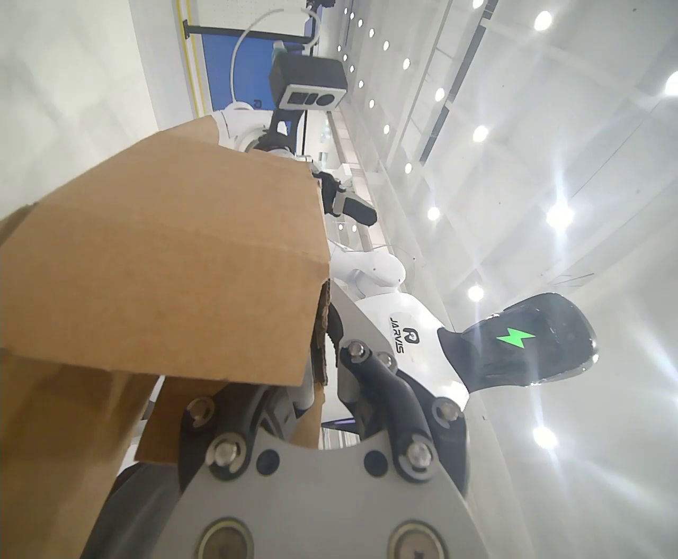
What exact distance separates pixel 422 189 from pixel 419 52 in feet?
8.921

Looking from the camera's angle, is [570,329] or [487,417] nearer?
[570,329]

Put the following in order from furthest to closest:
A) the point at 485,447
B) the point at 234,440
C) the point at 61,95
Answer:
the point at 485,447 → the point at 61,95 → the point at 234,440

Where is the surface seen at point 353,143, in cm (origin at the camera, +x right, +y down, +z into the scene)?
(82.0, -390.8, 693.8)

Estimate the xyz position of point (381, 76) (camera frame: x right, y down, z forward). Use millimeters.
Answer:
(1401, -5089, 5985)

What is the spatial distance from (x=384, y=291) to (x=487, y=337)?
0.798 feet

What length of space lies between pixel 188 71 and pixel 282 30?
0.961 m

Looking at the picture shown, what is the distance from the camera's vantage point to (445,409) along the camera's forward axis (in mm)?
72

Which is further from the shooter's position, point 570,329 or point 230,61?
point 230,61

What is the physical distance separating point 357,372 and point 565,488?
4.698 meters

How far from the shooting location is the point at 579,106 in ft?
9.561

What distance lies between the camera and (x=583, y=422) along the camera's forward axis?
8.853 feet

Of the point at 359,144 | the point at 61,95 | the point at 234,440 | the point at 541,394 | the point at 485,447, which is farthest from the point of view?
the point at 359,144

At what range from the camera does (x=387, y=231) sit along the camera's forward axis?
6333 millimetres

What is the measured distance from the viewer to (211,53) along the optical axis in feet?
7.356

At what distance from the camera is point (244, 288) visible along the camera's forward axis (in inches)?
2.52

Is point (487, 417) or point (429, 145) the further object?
point (429, 145)

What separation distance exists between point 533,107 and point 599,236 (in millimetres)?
2085

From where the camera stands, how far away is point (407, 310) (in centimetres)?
51.0

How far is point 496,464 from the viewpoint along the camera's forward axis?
11.410ft

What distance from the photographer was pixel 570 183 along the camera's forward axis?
3.162 m

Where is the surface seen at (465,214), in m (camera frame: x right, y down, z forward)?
(2.635, -1.305, 4.649)

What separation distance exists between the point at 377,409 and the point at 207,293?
5.8 cm
